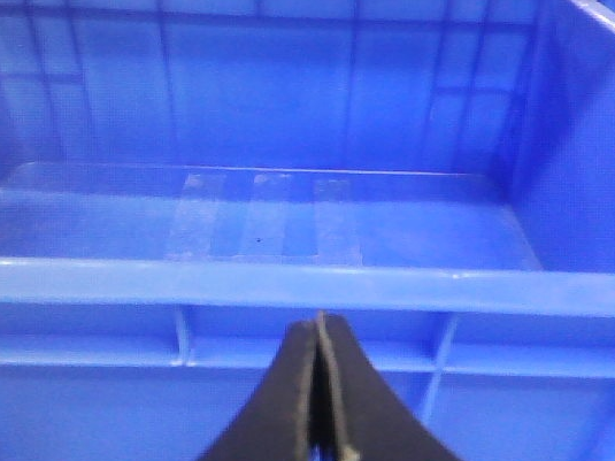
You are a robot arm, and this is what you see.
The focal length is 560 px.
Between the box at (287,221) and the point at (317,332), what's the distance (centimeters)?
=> The box at (287,221) and the point at (317,332) sit about 30cm from each other.
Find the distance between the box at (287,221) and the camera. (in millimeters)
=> The distance between the lens and the box at (287,221) is 402mm.
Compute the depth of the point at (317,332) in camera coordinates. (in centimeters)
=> The camera is separated from the point at (317,332) by 11cm.
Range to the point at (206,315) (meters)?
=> The estimated depth of the point at (206,315) from the camera is 0.15m.
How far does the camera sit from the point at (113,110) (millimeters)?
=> Measured from the camera, the point at (113,110) is 424mm away.
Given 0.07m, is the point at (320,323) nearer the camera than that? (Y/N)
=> N
